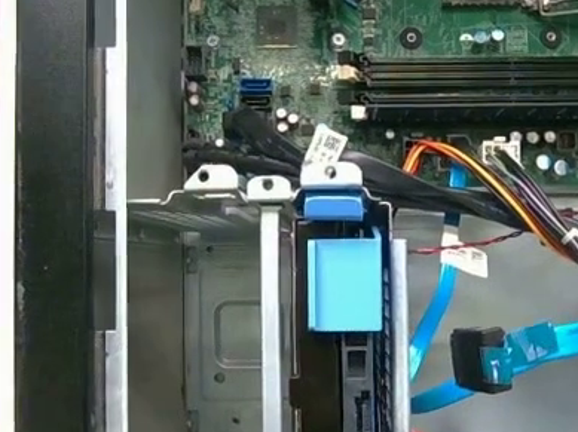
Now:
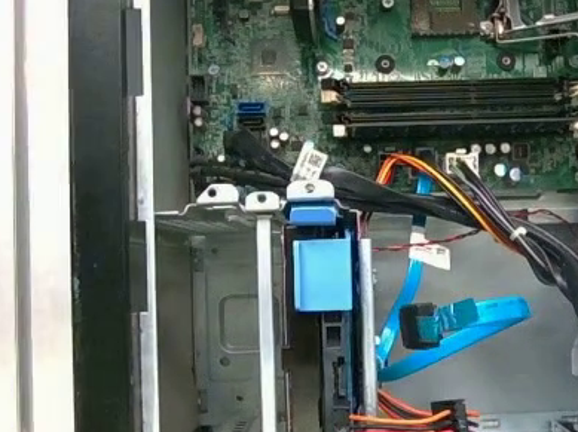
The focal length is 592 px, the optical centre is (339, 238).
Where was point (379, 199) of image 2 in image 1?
[407, 192]
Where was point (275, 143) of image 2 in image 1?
[283, 126]
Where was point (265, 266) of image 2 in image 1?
[270, 268]
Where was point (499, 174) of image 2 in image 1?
[542, 167]
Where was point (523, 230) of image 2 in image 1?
[577, 233]
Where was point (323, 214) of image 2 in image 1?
[346, 206]
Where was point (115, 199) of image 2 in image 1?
[74, 181]
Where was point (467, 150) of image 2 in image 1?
[506, 138]
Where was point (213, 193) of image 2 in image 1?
[204, 177]
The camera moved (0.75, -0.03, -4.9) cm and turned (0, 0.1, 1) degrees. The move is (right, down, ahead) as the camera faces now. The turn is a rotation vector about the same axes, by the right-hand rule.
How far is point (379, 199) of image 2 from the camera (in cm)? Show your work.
Match in image 1: (407, 192)
Lens distortion: small
With the camera's turn undone = (407, 192) rotated by (0, -0.1, -1) degrees = (405, 191)
Shift in x = 405 − 379 = 26 px
Pixels from centre = 405 − 339 = 66 px
Depth = (focal length × move right − pixels from centre × move ahead) ÷ shift = (592 × 0.75 − 66 × (-4.9)) ÷ 26 = (444 − (-323.4)) ÷ 26 = 767.4 ÷ 26 = 29.5 cm
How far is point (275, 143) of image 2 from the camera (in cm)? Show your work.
Match in image 1: (283, 126)
Lens distortion: small
With the camera's turn undone = (283, 126) rotated by (0, -0.1, -1) degrees = (280, 127)
Shift in y = 127 − 143 = -16 px
Pixels from centre = 127 − 238 = -111 px
Depth = (focal length × move down − pixels from centre × move ahead) ÷ shift = (592 × (-0.03) − (-111) × (-4.9)) ÷ (-16) = (-17.76 − 543.9) ÷ (-16) = -561.66 ÷ (-16) = 35.1 cm
